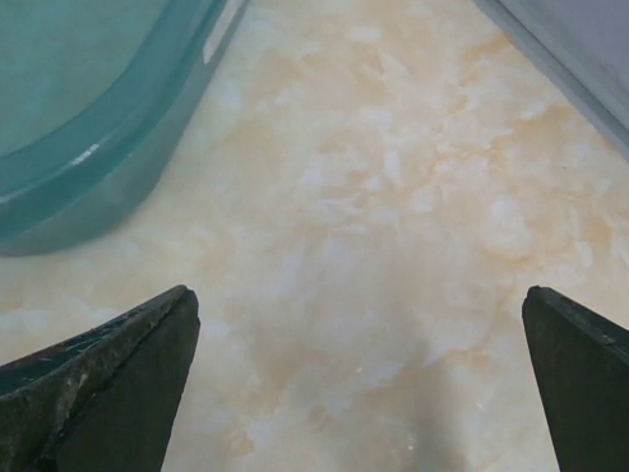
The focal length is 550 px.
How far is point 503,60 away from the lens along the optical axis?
27.2cm

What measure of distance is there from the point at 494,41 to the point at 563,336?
0.207 m

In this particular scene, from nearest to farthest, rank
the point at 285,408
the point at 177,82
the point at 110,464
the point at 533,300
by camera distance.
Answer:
the point at 110,464
the point at 533,300
the point at 177,82
the point at 285,408

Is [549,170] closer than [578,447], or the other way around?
[578,447]

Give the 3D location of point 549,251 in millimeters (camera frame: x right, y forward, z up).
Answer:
(100, 225, -7)

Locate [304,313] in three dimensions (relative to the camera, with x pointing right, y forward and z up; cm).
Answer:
(-0.3, 21.5, -3.0)

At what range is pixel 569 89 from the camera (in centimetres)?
26.5

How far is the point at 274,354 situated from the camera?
20.9cm

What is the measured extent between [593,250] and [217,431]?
168mm

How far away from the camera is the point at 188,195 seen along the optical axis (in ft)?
0.780

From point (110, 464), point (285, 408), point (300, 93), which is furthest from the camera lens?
point (300, 93)

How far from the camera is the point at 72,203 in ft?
0.502

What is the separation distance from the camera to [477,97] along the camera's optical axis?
0.856 feet

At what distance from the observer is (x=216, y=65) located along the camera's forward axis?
0.266 metres

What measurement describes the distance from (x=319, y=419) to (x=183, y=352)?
75 millimetres

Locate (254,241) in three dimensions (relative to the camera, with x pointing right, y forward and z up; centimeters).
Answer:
(-2.4, 22.8, -0.2)

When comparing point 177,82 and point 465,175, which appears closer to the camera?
point 177,82

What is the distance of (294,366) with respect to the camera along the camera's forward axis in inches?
8.13

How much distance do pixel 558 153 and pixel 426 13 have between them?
0.104 meters

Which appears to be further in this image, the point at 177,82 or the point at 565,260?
the point at 565,260

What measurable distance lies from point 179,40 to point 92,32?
0.137 metres

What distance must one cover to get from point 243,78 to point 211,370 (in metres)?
0.137

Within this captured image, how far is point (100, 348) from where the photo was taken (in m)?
0.103
